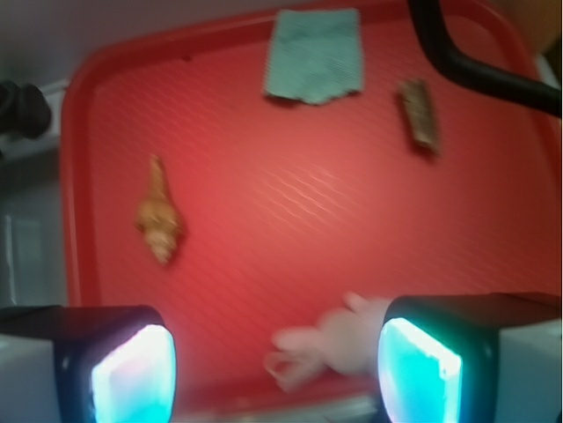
**Question:** Measure the straight-line distance from the spot at pixel column 93, row 168 to the spot at pixel column 440, row 270. Answer in mm. Roughly is fine. Spell it out.
**Answer:** two hundred ninety-five millimetres

**Question:** I want to know how far the spot at pixel column 47, row 96 is from the camera. Answer in mm. Roughly is fine. Spell it out.
**Answer:** two hundred sixty-one millimetres

**Question:** How far off is the spot at pixel column 440, row 270 from whoever took this picture, in mm? Roughly is fine. Spell it out.
**Answer:** two hundred thirteen millimetres

**Question:** depth of the spot at pixel column 451, row 256
Answer in mm. Roughly is fine. Spell it out.
**Answer:** two hundred fourteen millimetres

